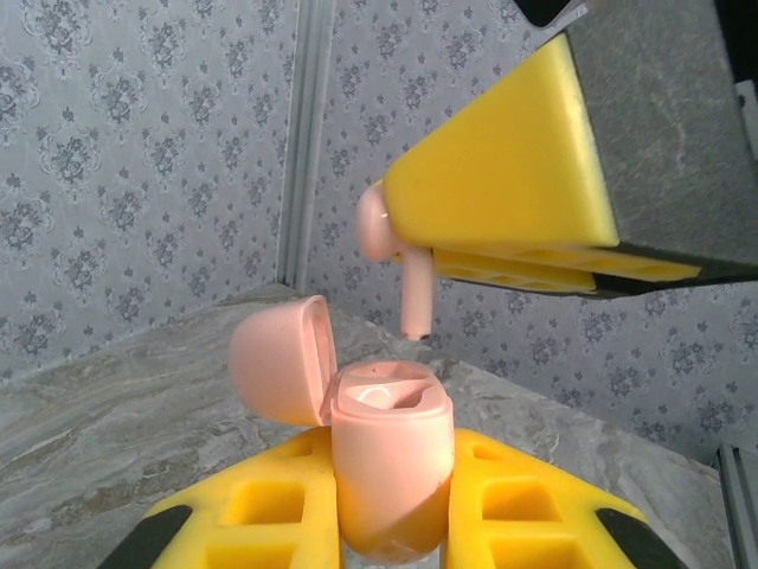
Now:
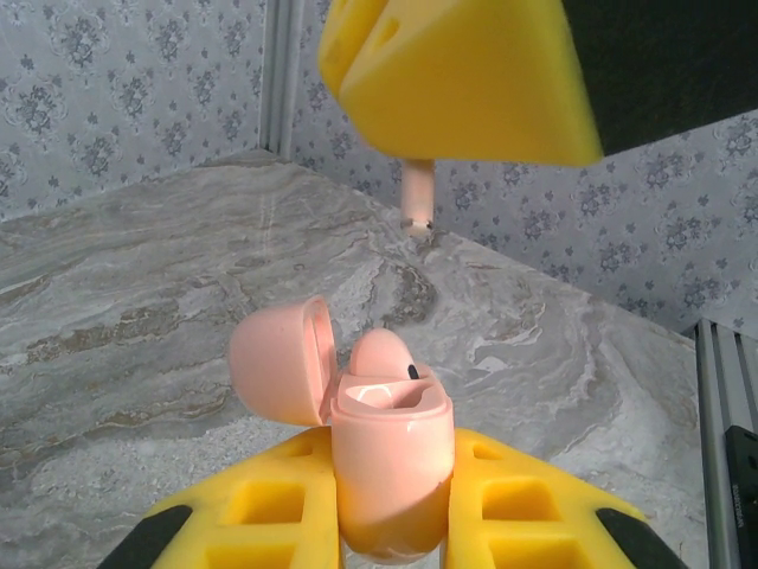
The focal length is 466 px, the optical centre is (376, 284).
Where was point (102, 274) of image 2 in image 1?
[127, 425]
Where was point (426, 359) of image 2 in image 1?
hidden
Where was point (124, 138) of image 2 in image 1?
[155, 285]
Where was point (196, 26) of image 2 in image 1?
[224, 186]
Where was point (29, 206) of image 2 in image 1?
[63, 355]
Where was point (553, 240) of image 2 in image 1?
[562, 364]
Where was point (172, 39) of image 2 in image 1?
[203, 199]
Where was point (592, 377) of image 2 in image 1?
hidden
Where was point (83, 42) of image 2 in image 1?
[127, 210]
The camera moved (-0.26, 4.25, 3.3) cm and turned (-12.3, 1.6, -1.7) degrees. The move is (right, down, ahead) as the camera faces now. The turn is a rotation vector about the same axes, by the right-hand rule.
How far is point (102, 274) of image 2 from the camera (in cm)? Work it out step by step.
Same point in image 1: (127, 425)
Lens distortion: small
Corrected for the turn = (127, 425) rotated by (12.3, -1.6, 1.7) degrees = (118, 315)
Parallax in y = 315 − 274 = 41 px
Pixels from centre = 315 − 284 = 31 px
Depth = (focal length × move down − pixels from centre × move ahead) ÷ parallax = (466 × 4.25 − 31 × 3.3) ÷ 41 = (1980.5 − 102.3) ÷ 41 = 1878.2 ÷ 41 = 45.8 cm
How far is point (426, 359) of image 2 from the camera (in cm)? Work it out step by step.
Same point in image 1: hidden, so can't triangulate
Depth by eye ≈ 45.0 cm
